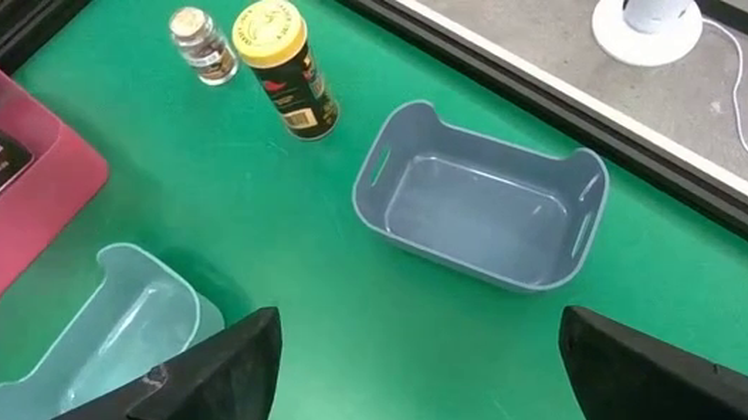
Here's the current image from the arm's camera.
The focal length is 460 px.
[request] With a tolerance of 5 centimeters, is the gripper pointed at the yellow-lidded jar at column 284, row 64? Yes or no?
[reply] No
[request] Is the small brown-topped jar at column 199, row 41 on the left or right of the gripper as seen in the photo? Reply in plain English.
[reply] For the small brown-topped jar at column 199, row 41, it's left.
[request] Is the grey-blue bin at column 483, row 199 on the gripper's right or left side? Reply in plain English.
[reply] Going by the photo, right.
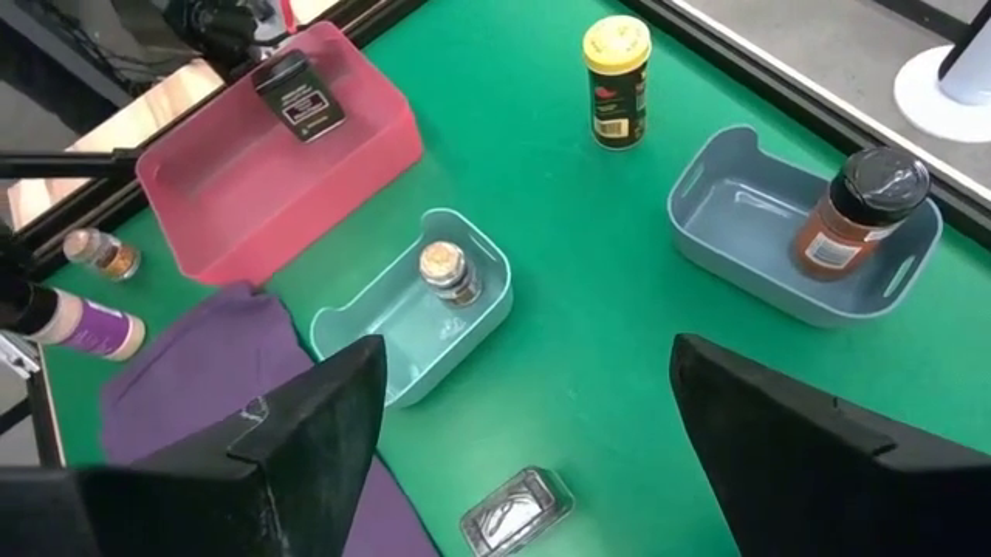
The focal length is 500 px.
[request] Is the grey-blue bin at column 782, row 232 on the left or right of the gripper as seen in the photo? Reply in plain English.
[reply] For the grey-blue bin at column 782, row 232, it's right.
[request] Is the pale teal bin at column 412, row 316 on the gripper's right or left side? Reply in plain English.
[reply] Going by the photo, left.
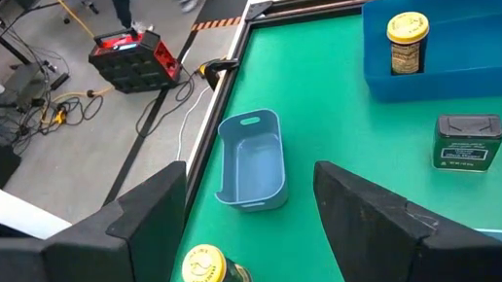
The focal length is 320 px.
[request] Is the yellow-lidded jar at column 204, row 269 on the left or right of the gripper as seen in the photo? Reply in plain English.
[reply] For the yellow-lidded jar at column 204, row 269, it's left.
